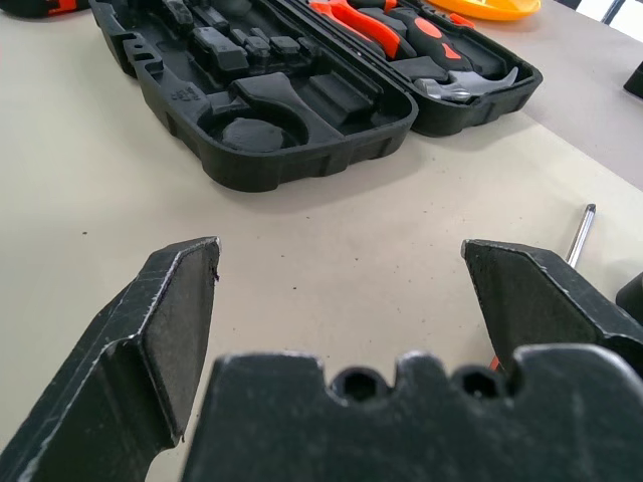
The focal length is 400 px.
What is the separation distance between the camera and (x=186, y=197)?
19.8cm

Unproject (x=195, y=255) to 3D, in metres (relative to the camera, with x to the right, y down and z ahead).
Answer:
(-0.026, 0.004, 0.085)

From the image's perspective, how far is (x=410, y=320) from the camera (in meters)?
0.172

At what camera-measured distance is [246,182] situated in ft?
0.658

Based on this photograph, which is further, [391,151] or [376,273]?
[391,151]

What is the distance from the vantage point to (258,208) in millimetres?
201

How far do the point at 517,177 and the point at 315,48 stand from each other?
169mm

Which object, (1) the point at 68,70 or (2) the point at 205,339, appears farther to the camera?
(1) the point at 68,70

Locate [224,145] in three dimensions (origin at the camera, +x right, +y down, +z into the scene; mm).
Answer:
(-48, -46, 204)

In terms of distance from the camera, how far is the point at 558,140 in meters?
0.312

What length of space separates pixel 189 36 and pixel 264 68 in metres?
0.058

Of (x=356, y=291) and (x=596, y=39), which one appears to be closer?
(x=356, y=291)

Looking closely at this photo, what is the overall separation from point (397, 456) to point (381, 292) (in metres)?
0.143

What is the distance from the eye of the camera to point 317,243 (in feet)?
0.631

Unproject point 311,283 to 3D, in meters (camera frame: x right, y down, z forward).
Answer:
(-0.003, 0.021, 0.176)

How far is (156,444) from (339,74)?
0.866 ft

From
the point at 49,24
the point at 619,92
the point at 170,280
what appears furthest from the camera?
the point at 619,92

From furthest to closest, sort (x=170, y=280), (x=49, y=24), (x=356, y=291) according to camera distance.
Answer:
(x=49, y=24) > (x=356, y=291) > (x=170, y=280)

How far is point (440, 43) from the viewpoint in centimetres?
32.3

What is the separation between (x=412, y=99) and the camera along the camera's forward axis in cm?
24.7

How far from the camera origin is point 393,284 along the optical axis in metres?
0.184

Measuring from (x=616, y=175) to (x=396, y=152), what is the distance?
170 millimetres

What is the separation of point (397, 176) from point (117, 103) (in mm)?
177
